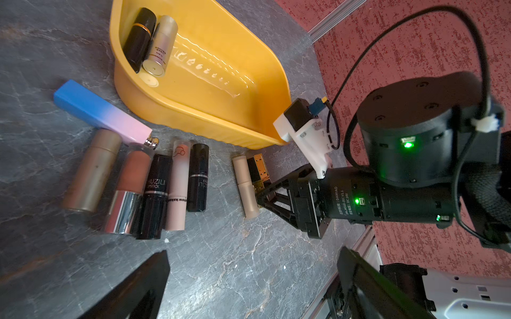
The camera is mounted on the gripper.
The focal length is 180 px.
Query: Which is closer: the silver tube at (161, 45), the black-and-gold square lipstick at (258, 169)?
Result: the silver tube
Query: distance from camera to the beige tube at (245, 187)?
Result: 26 cm
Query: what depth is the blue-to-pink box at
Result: 16 cm
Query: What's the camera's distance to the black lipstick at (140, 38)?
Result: 20 cm
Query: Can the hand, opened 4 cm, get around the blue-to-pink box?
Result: yes
